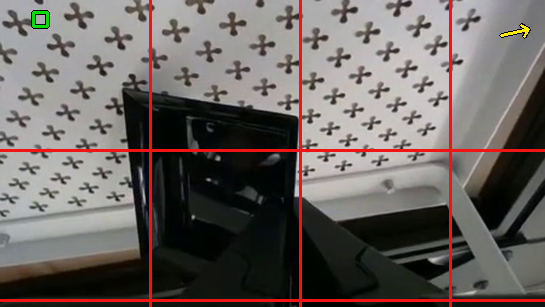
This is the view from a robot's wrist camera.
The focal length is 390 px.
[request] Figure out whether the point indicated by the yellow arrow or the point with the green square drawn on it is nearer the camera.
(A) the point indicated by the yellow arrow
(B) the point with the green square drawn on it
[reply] B
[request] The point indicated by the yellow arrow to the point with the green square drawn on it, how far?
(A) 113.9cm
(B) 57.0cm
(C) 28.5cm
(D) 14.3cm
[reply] D
